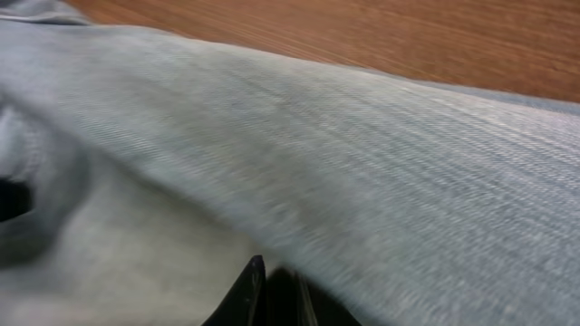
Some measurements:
the point at 463,155 camera distance: 5 inches
Euclidean distance the point at 182,33 to the point at 373,52: 6 inches
the point at 468,71 to the point at 463,155 dist: 2 inches
